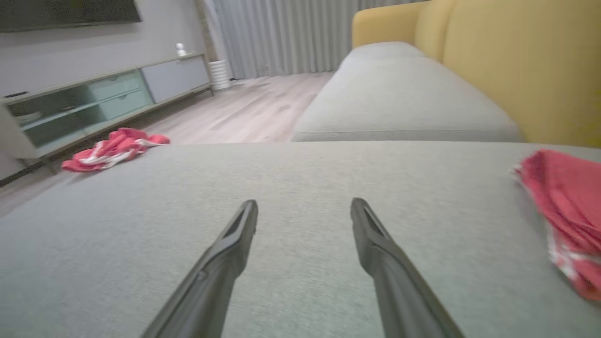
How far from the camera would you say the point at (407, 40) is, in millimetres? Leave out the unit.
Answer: 2251
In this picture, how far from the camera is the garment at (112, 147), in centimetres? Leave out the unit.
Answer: 48.8
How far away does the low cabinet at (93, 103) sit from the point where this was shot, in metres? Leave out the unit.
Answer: 1.706
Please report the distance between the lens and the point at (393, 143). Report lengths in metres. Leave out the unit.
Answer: 0.394
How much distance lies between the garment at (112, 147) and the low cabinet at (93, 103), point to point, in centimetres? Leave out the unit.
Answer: 178.4
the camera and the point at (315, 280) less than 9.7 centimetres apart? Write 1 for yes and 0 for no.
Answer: 0
